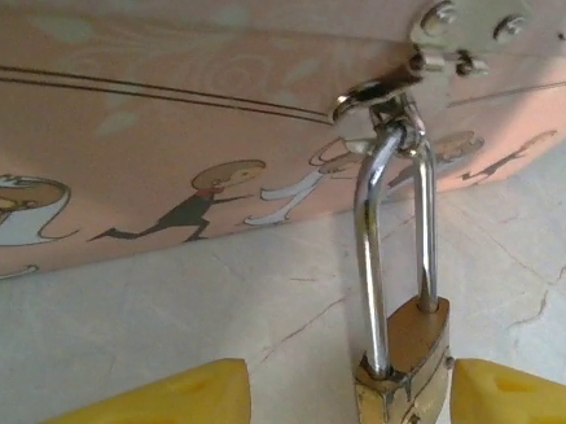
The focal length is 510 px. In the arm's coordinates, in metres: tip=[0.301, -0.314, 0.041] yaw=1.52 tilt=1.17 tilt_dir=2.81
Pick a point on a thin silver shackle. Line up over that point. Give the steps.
Thin silver shackle: pixel (371, 235)
Going straight down, the gripper lands at: (292, 415)
Gap right in the image ≈ -0.008 m, after correcting for the viewing angle (in raw pixels, the point is right of the landing spot)
Gap up in the image ≈ 0.020 m
Image right, in the arm's axes = (cos(yaw), sin(yaw)) = (cos(1.52), sin(1.52)) = (0.051, 0.999)
Image up, in the arm's axes = (-sin(yaw), cos(yaw)) = (-0.999, 0.051)
Move = gap right × image right + gap up × image up = -0.008 × (0.051, 0.999) + 0.020 × (-0.999, 0.051) = (-0.020, -0.007) m
Target = tip + move = (0.301, -0.314) + (-0.020, -0.007) = (0.281, -0.321) m
Distance to move = √((-0.020)² + (-0.007)²) = 0.021 m
Lined up already (within 0.02 m)? 0.021 ≥ 0.02, so no
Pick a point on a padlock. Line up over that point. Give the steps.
Padlock: pixel (404, 396)
Going straight down, the gripper lands at: (292, 415)
Gap right in the image ≈ 0.012 m
Gap up in the image ≈ 0.000 m
Image right, in the arm's axes = (cos(yaw), sin(yaw)) = (cos(1.52), sin(1.52)) = (0.051, 0.999)
Image up, in the arm's axes = (-sin(yaw), cos(yaw)) = (-0.999, 0.051)
Move = gap right × image right + gap up × image up = 0.012 × (0.051, 0.999) + 0.000 × (-0.999, 0.051) = (0.001, 0.012) m
Target = tip + move = (0.301, -0.314) + (0.001, 0.012) = (0.302, -0.302) m
Distance to move = √(0.001² + 0.012²) = 0.012 m
Lined up already (within 0.02 m)? 0.012 < 0.02, so yes
